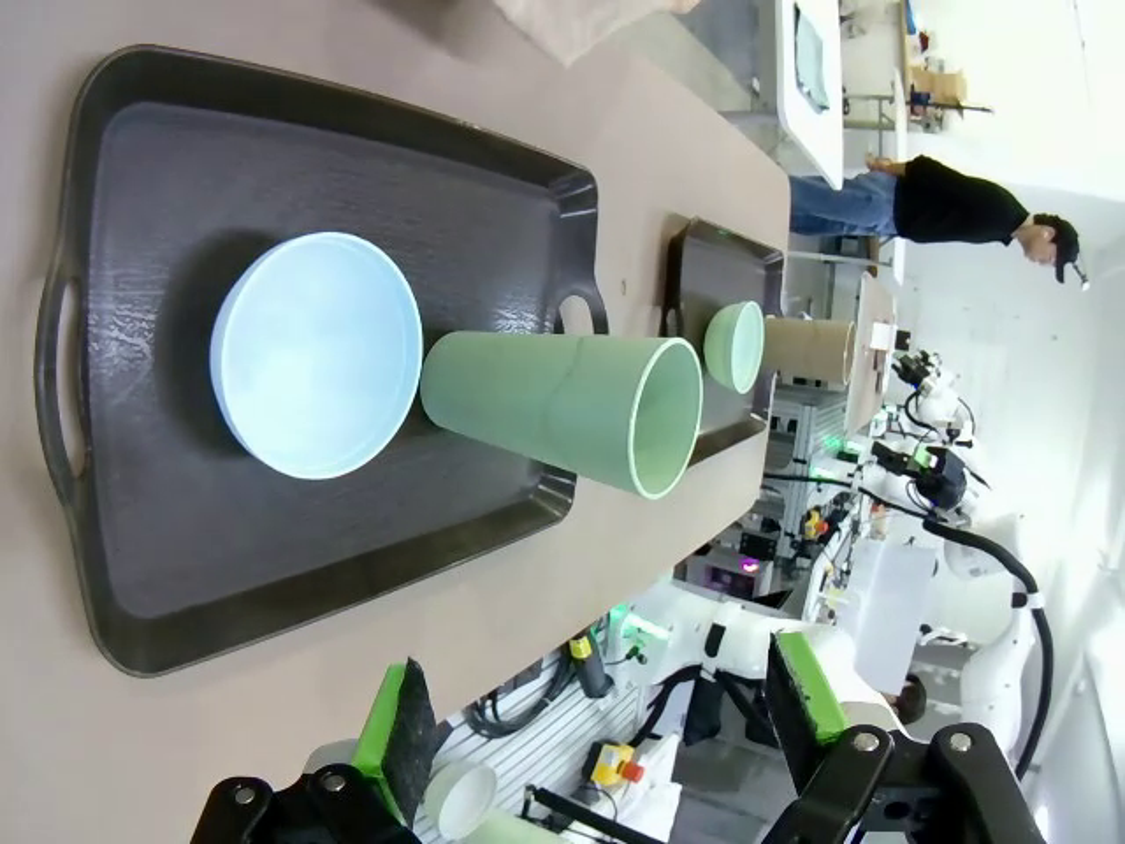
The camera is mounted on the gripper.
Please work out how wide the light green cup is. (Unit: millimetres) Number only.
75
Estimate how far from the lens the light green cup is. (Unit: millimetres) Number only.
331
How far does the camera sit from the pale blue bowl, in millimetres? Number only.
314
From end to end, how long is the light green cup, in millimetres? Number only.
177
